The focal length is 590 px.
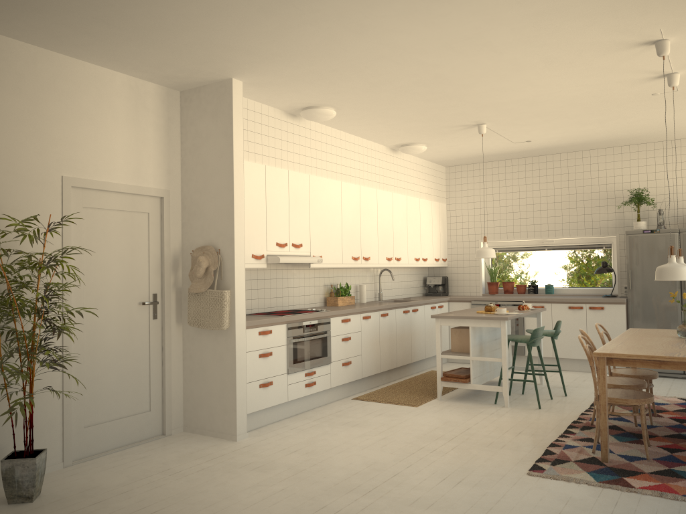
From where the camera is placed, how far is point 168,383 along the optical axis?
4892 millimetres

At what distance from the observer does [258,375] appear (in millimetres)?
5006

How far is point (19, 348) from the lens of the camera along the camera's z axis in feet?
11.6

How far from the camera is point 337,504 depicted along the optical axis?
338 centimetres

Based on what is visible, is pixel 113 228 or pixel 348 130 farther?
pixel 348 130

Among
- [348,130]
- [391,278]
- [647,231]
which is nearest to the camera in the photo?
[348,130]

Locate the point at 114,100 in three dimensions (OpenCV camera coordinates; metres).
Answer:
(-1.75, -1.17, 4.55)

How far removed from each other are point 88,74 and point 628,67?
4153 millimetres

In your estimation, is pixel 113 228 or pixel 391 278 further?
pixel 391 278

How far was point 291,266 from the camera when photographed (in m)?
6.34

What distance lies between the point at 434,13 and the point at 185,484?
3322 millimetres

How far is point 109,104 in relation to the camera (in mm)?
4514

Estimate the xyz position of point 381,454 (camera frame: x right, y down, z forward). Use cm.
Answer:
(28, 146, 428)

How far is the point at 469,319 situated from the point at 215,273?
8.40 feet

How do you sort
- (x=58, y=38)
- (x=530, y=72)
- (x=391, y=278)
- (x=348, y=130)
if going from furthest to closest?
(x=391, y=278) → (x=348, y=130) → (x=530, y=72) → (x=58, y=38)

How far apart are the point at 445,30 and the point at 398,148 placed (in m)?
3.78

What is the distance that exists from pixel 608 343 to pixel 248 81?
347 cm

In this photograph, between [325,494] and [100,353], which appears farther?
[100,353]

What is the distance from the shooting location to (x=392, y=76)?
15.8ft

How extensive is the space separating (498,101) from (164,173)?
3.11 meters

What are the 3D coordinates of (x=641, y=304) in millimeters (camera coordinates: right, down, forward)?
(3584, 620, 7134)

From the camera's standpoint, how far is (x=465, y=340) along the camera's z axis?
6031 millimetres

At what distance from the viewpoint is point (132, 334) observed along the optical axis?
4.66 metres
